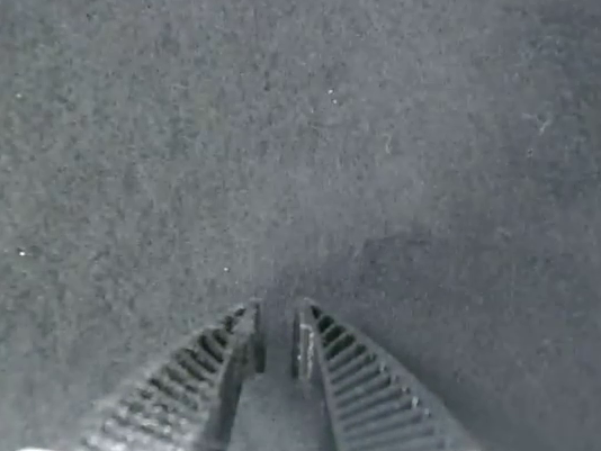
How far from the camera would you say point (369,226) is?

I'd say 137 millimetres.

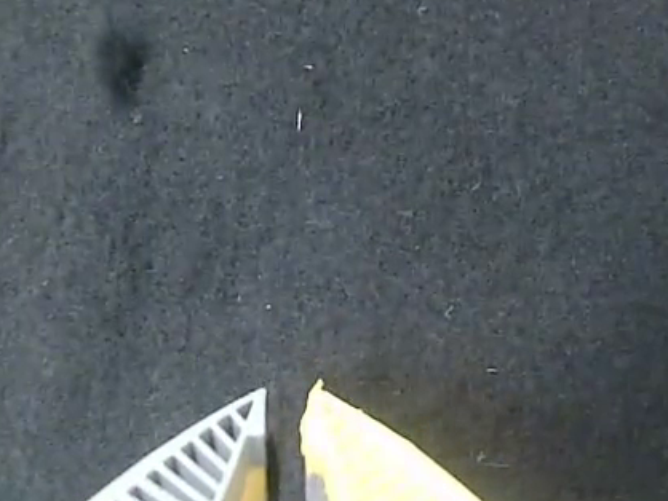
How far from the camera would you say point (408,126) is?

I'd say 165 millimetres.

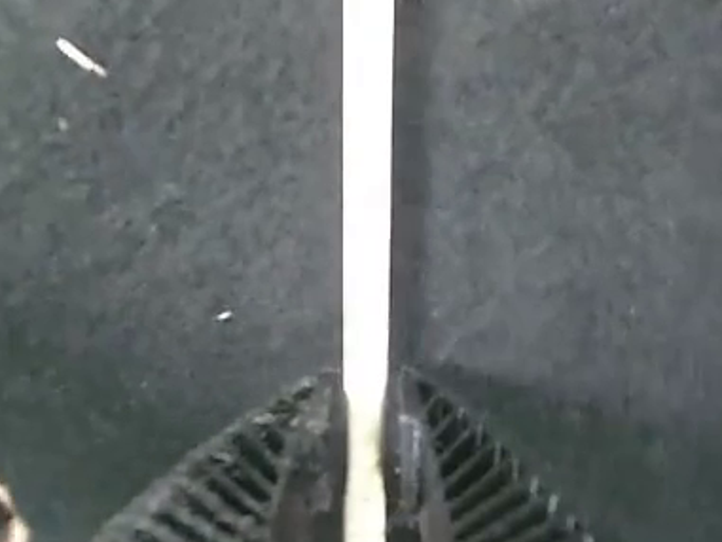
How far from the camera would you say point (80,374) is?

I'd say 143 millimetres.

